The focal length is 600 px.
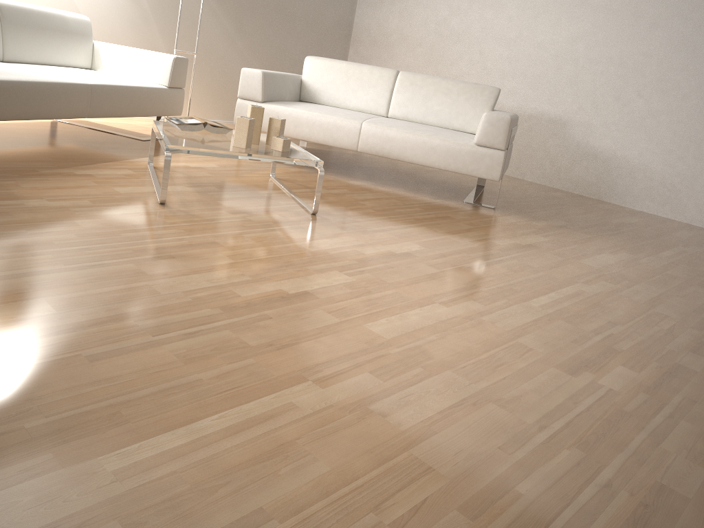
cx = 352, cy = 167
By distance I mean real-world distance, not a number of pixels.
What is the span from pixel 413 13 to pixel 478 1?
0.74 m

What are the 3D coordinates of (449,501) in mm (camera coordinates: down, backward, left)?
(558, -1007, -163)

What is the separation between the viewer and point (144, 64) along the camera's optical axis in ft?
12.8

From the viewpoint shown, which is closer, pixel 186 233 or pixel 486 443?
pixel 486 443

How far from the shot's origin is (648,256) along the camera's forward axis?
3.11 metres

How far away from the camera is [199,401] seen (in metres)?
1.17

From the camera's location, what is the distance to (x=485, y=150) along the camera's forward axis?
11.6ft

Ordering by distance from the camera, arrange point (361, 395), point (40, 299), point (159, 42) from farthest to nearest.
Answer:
point (159, 42) > point (40, 299) > point (361, 395)

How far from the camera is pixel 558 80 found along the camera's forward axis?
200 inches

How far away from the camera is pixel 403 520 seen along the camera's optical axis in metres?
0.95

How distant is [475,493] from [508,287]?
1230mm

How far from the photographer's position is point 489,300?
2032 millimetres

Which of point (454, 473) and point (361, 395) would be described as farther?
point (361, 395)

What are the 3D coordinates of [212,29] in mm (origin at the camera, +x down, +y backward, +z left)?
(-1233, -5389, 1252)

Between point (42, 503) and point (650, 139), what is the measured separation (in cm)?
469

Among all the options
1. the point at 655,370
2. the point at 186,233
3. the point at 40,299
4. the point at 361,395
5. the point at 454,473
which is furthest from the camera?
the point at 186,233

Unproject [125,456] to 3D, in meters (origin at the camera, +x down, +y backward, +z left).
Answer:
(0.47, -0.98, 0.37)

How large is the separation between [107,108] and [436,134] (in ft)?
6.23

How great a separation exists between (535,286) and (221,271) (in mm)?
1174

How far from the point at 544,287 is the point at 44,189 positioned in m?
2.01

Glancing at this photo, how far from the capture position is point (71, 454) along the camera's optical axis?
96cm

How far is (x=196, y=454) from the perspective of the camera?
1.01 metres
